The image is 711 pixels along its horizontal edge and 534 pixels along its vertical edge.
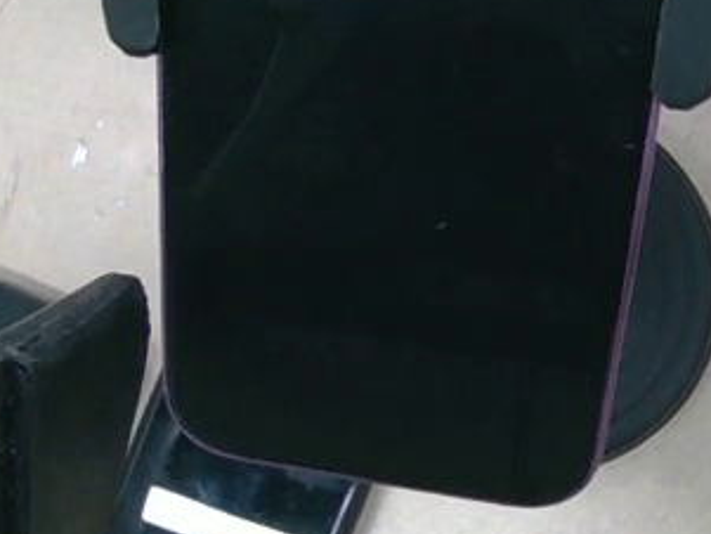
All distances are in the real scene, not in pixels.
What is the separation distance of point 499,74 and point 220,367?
2.52 inches

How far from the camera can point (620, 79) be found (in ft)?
0.430

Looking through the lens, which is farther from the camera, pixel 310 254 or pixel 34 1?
pixel 34 1

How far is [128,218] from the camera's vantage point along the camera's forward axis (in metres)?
0.350

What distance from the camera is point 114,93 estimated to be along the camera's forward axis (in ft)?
1.158

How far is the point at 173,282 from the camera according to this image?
0.160 metres

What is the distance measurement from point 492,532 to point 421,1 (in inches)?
8.58

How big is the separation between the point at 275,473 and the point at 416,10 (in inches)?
8.55

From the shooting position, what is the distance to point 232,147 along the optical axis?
0.148 m

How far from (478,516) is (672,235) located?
0.103 meters

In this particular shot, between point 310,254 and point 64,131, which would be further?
point 64,131

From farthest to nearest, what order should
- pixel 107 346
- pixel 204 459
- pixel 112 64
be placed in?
pixel 112 64 → pixel 204 459 → pixel 107 346

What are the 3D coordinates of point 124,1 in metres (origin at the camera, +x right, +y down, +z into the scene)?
(-0.031, -0.036, 0.141)

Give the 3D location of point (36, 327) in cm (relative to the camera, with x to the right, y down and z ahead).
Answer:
(-3.7, 0.7, 12.4)

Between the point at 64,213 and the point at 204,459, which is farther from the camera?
the point at 64,213

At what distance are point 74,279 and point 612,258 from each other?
0.249 m

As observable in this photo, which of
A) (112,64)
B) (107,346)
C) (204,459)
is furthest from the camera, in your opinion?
(112,64)

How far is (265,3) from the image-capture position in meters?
0.138

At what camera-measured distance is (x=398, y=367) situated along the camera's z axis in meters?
0.156

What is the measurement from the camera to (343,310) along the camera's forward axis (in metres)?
0.154

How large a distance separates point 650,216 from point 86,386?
203mm

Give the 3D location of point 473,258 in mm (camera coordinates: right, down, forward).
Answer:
(17, -1, 146)

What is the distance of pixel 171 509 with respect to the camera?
1.099 ft
